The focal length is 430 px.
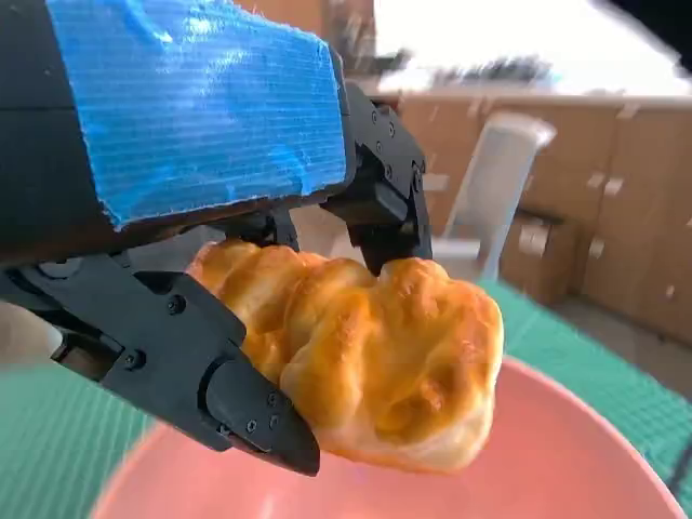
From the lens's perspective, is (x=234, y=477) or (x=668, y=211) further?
(x=668, y=211)

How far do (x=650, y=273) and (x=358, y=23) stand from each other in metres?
2.754

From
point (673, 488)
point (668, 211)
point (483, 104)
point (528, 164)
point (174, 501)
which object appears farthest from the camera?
point (483, 104)

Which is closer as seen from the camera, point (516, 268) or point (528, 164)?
point (528, 164)

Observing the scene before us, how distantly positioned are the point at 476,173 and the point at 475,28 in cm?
168.1

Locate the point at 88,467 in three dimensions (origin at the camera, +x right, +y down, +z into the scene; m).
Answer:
(-0.166, 0.133, 0.272)

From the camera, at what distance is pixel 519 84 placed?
6.967ft

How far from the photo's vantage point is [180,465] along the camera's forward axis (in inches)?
6.92

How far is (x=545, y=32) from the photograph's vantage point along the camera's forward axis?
2081 millimetres

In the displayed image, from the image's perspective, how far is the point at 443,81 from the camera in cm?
256.8

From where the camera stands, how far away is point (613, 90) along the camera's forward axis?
5.209ft

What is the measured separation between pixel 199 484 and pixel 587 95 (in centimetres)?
190.9

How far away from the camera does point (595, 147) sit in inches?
64.52

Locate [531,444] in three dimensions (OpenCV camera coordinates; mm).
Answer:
(92, 90, 208)

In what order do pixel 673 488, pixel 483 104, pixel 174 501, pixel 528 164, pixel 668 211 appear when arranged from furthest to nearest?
pixel 483 104 → pixel 668 211 → pixel 528 164 → pixel 673 488 → pixel 174 501

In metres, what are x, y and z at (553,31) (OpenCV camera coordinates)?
(1.013, -1.120, 2.042)

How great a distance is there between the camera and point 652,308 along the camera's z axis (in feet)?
5.210

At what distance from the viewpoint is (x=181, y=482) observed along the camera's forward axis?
0.573 ft

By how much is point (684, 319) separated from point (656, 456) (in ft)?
5.277

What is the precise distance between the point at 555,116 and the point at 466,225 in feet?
3.035

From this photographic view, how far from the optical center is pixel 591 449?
184 mm

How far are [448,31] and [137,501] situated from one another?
296.8 centimetres

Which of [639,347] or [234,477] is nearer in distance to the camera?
[234,477]
